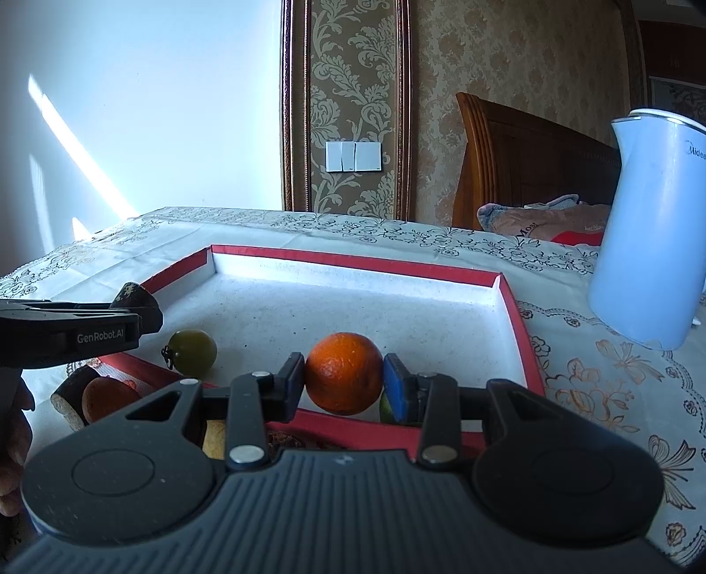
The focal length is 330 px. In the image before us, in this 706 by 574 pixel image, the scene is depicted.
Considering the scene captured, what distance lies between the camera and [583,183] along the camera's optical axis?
130.4 centimetres

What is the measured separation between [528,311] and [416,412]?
0.814ft

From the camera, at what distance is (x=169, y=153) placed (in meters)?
0.78

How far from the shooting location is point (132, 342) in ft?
0.48

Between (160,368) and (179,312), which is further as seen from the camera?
(179,312)

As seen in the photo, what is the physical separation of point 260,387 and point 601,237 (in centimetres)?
129.4

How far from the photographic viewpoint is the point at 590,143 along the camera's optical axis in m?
1.33

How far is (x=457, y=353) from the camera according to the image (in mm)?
230

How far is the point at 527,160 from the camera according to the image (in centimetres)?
109.8

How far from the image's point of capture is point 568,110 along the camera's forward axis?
1.25m

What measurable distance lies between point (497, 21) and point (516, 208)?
0.84 metres

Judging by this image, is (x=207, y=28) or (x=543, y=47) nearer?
(x=207, y=28)

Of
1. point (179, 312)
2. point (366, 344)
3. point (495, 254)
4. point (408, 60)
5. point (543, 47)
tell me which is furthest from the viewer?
point (543, 47)

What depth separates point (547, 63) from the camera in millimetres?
1098

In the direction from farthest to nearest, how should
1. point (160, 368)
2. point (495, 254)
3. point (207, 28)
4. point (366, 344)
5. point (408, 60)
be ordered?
point (408, 60) > point (207, 28) > point (495, 254) > point (160, 368) > point (366, 344)

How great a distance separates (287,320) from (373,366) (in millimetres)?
155

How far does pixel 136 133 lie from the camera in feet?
2.38

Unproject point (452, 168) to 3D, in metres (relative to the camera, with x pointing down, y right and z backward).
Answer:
(-0.412, 0.397, -1.112)

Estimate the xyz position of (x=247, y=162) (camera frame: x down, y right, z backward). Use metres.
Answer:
(-0.333, -0.271, -0.856)

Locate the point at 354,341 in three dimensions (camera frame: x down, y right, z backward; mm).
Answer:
(26, 5, -139)

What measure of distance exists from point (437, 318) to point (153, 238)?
0.49m

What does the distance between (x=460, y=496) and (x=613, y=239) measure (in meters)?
0.34
